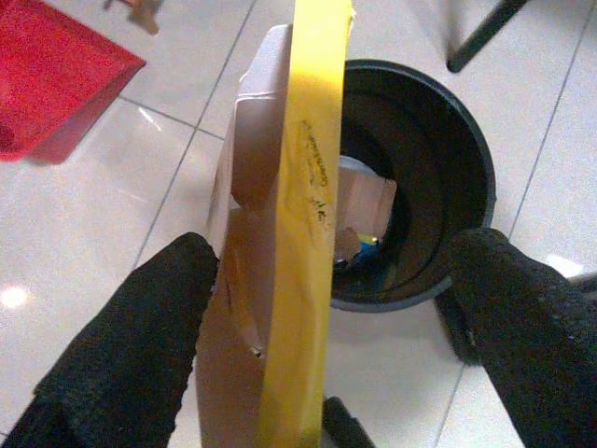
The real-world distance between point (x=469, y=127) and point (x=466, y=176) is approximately 5.3 centimetres.
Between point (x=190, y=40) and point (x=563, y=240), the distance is 70.2 centimetres.
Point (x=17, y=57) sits 57.6 centimetres from the camera.
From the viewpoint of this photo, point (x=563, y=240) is 62.8 centimetres away.
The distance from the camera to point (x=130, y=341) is 6.3 centimetres.
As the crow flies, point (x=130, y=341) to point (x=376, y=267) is 52.8 centimetres.
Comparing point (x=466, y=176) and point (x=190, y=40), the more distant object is point (x=190, y=40).
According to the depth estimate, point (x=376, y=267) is 56.9 centimetres from the camera.
